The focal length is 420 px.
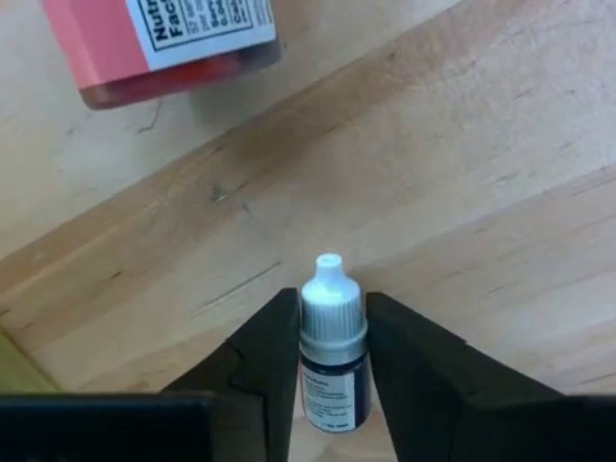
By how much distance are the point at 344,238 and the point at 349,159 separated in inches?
0.82

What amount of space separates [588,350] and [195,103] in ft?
0.416

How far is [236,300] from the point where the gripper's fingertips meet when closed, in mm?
28

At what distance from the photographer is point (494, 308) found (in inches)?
4.55

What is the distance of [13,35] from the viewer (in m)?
0.087

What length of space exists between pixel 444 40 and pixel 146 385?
0.433ft

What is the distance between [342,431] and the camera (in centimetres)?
11.1

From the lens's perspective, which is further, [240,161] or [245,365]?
[240,161]

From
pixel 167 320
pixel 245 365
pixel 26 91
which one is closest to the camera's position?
pixel 245 365

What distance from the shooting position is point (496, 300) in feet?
0.375

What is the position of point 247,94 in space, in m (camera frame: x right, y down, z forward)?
(-0.014, -0.030, 0.092)

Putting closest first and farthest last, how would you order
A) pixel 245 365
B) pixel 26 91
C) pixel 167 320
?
pixel 245 365
pixel 26 91
pixel 167 320

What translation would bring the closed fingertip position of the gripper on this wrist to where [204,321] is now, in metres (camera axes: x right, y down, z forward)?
(-0.037, 0.007, 0.013)

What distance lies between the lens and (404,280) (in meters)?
0.112

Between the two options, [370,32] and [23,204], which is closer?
[370,32]

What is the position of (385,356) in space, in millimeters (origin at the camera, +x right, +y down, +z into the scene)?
(17, 27, 90)

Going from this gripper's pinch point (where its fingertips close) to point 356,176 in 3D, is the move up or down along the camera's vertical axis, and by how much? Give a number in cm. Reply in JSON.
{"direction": "up", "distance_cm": 3.3}

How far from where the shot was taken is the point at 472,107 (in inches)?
3.59

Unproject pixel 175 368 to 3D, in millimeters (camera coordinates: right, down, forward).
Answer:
(-43, 45, 132)

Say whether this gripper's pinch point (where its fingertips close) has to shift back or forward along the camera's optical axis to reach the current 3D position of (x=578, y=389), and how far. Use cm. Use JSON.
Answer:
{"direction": "forward", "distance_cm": 1.9}

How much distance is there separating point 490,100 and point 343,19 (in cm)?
3.6

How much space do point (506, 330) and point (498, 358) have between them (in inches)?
0.43

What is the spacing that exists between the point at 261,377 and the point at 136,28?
5.2 cm

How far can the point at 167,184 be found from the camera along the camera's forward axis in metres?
0.102

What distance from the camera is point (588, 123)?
9.2 centimetres

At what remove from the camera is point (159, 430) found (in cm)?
3.5
